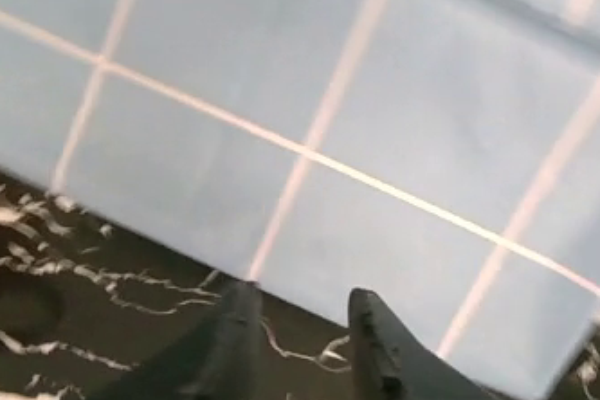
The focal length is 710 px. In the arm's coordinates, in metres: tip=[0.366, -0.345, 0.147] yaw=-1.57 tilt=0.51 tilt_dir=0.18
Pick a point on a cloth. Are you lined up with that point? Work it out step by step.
Cloth: at (272, 72)
Spot straight below the gripper: (340, 134)
Error right in the image ~ -0.026 m
Error up in the image ~ 0.023 m
Image right, in the arm's axes = (cos(yaw), sin(yaw)) = (cos(-1.57), sin(-1.57)) = (0.001, -1.000)
Image up, in the arm's axes = (-sin(yaw), cos(yaw)) = (1.000, 0.001)
Move = error right * image right + error up * image up = -0.026 * (0.001, -1.000) + 0.023 * (1.000, 0.001) = (0.023, 0.026) m
Target = tip + move = (0.366, -0.345) + (0.023, 0.026) = (0.389, -0.319) m
Length of the move = sqrt(0.023**2 + 0.026**2) = 0.035 m
Lined up (within 0.02 m)? 0.035 >= 0.02, so no
